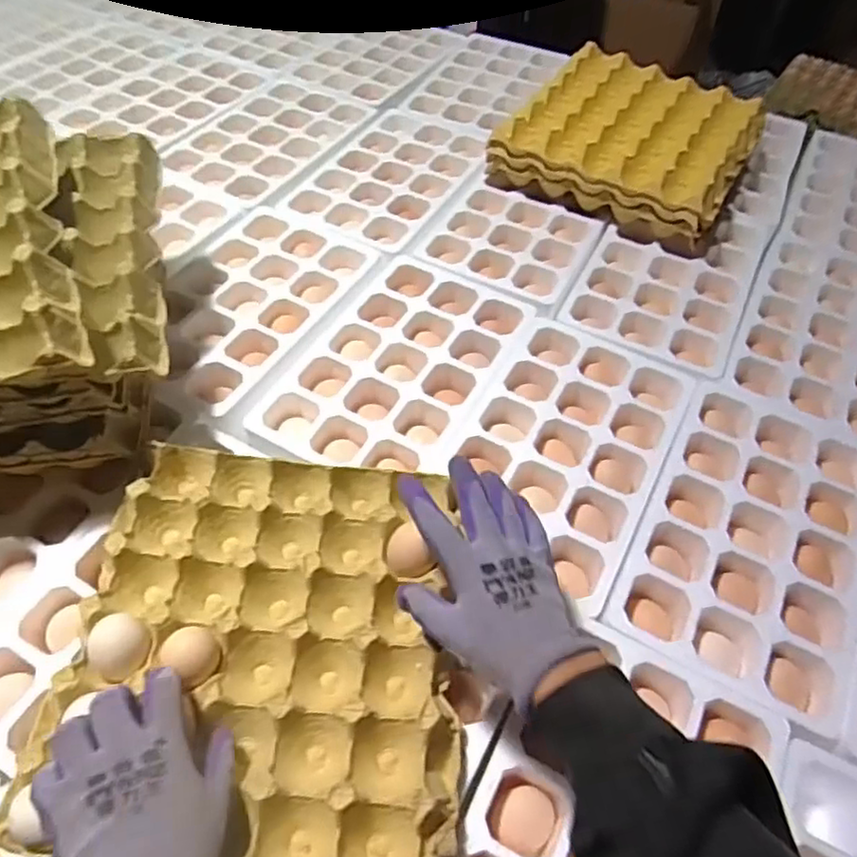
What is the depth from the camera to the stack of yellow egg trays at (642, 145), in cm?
89.6
